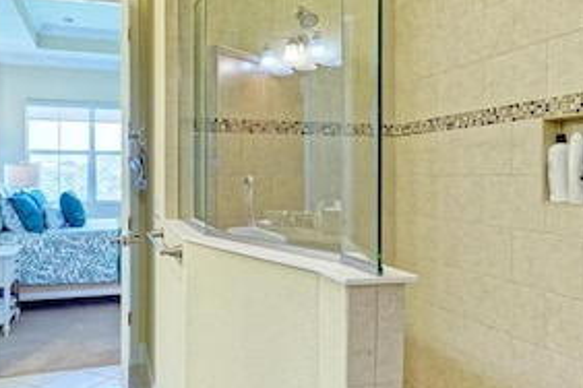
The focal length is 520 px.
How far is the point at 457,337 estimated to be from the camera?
2276mm

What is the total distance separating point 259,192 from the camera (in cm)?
206

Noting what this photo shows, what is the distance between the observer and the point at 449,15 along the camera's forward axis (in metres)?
2.28

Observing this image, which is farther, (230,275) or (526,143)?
(526,143)

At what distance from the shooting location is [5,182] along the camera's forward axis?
5975 mm

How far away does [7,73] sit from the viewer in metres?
6.42

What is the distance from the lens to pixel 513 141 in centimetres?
198

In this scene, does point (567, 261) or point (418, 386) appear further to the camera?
point (418, 386)

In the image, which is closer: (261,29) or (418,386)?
(261,29)

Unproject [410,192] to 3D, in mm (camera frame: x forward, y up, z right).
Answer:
(2594, 12, 575)

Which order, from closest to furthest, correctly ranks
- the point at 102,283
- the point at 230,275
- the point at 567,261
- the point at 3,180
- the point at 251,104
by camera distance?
the point at 230,275
the point at 567,261
the point at 251,104
the point at 102,283
the point at 3,180

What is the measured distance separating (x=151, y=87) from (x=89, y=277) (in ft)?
7.84

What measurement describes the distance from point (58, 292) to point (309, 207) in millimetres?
3591

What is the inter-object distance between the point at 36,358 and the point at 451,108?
2926 mm

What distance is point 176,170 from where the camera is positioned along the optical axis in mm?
2289

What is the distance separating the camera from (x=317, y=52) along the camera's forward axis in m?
1.84

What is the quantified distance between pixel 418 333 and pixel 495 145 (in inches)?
38.6

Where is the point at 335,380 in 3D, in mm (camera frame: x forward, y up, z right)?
(1034, -360, 82)

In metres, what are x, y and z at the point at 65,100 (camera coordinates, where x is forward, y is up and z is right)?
(6.71, 1.26, -3.03)

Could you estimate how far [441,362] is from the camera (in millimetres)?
2376

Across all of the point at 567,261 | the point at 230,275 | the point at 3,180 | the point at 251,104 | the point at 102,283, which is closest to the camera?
the point at 230,275

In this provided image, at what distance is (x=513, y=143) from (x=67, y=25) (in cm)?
528

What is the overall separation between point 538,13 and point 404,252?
4.12 feet
